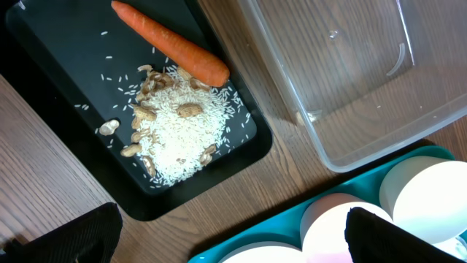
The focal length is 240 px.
Suppose you trimmed away the right half of the picture. Would most of the black tray located at [54, 64] remain? Format: JSON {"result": "yes"}
Would a gripper nudging the black tray located at [54, 64] straight to the image's vertical midline push it right or left? Format: JSON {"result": "right"}
